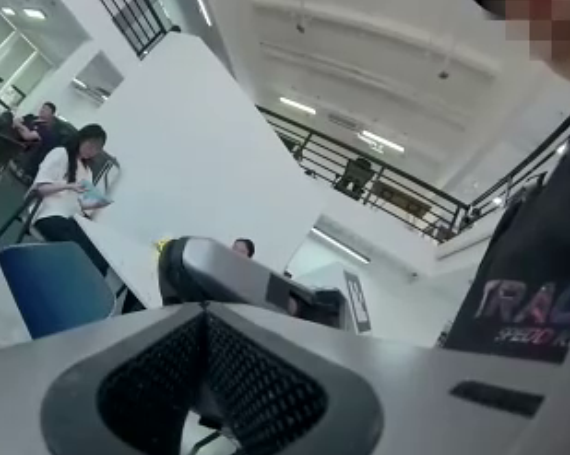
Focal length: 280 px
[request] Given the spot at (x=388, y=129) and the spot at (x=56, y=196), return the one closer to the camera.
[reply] The spot at (x=56, y=196).
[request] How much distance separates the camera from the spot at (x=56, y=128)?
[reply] 2.41 meters.
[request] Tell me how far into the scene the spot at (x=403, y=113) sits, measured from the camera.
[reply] 5.79 meters.
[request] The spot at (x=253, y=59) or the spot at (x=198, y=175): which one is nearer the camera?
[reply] The spot at (x=198, y=175).
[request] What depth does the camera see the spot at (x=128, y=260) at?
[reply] 1.14 meters.
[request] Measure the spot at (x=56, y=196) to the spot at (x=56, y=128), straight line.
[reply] 2.02 meters.
